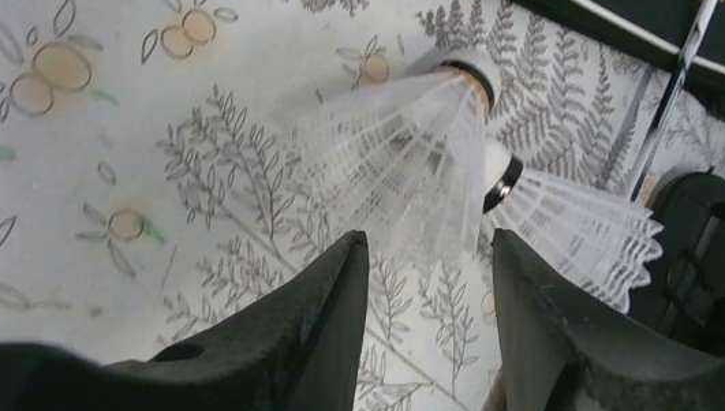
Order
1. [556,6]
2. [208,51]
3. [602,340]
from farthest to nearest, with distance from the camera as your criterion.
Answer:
[556,6] > [208,51] > [602,340]

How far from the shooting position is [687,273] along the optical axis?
0.917 feet

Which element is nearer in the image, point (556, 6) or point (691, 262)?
point (556, 6)

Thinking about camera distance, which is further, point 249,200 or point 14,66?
point 249,200

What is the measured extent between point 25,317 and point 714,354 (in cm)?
28.5

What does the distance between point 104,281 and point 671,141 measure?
281 mm

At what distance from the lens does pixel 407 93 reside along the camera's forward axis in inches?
8.03

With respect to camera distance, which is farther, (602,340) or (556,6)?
(556,6)

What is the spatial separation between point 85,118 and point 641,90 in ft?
0.831

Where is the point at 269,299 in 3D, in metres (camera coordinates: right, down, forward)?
(-0.015, 0.015, 0.101)

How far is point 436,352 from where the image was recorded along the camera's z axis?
8.87 inches

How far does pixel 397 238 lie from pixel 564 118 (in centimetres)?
10.4

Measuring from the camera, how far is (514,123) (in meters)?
0.241

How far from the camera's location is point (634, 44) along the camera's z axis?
0.264 metres

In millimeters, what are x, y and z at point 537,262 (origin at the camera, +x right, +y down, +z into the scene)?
(35, 11, 114)

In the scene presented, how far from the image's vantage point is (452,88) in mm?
193

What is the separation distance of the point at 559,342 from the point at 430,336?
5.91 inches

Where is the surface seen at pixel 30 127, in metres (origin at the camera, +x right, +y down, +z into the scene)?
(-0.080, -0.019, 0.152)

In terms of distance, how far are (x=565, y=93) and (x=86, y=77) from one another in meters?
0.191

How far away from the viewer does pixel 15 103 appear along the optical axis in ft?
0.494

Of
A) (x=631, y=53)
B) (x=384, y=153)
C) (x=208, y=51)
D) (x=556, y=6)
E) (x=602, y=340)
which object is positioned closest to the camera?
(x=602, y=340)

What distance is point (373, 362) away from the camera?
210mm

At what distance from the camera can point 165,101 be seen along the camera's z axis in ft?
0.552
